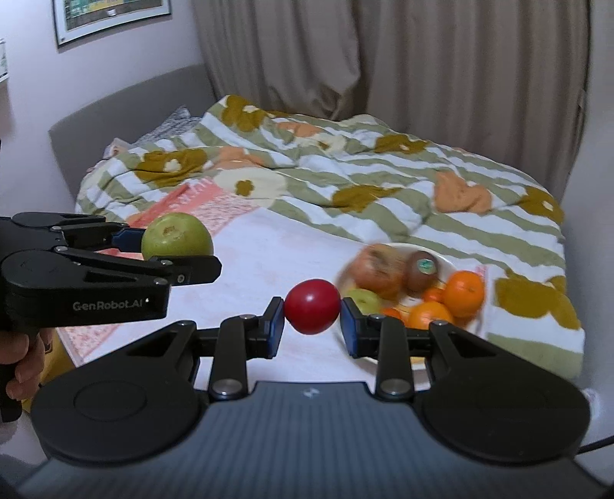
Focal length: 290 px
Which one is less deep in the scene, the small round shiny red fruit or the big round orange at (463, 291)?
The small round shiny red fruit is closer.
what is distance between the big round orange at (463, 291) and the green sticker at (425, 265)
Roughly 7.5 cm.
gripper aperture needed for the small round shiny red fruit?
Around 3.0 cm across.
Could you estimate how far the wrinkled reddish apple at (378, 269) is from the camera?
Its depth is about 34.3 cm.
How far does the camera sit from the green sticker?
Roughly 36.4 cm.
